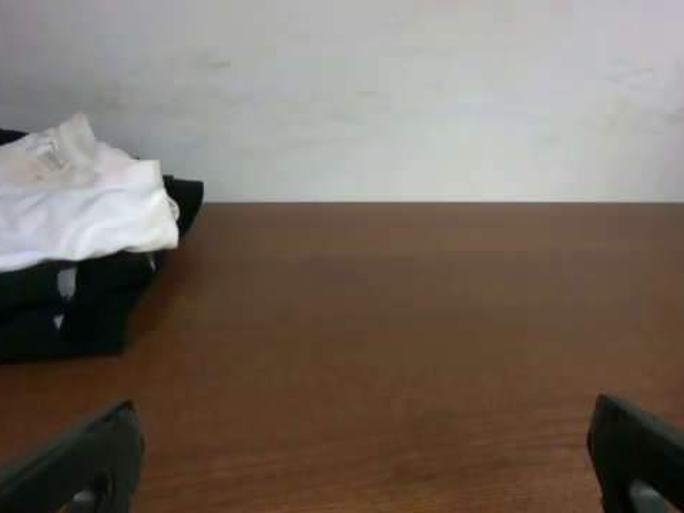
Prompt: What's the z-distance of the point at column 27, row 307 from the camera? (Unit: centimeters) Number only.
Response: 34.7

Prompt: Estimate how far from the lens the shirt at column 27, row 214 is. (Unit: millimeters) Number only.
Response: 367

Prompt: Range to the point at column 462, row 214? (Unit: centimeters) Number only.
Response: 63.1

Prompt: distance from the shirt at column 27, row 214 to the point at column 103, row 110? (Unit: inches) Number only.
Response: 9.0

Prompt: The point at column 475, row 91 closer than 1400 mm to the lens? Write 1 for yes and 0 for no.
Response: 1

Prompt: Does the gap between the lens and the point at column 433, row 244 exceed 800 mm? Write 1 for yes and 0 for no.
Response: 0

